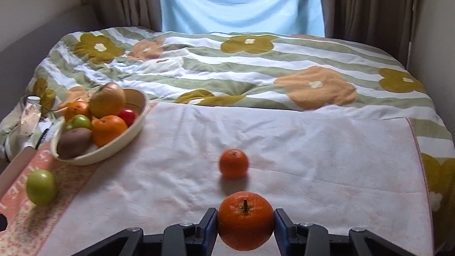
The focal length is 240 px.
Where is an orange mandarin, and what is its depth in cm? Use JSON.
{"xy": [246, 221], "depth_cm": 11.8}
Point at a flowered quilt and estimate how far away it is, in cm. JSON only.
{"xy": [241, 65], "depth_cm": 92.2}
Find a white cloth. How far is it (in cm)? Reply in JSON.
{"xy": [305, 159], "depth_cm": 30.3}
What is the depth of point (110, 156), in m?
0.333
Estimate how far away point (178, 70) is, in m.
0.955
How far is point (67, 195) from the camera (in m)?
0.284
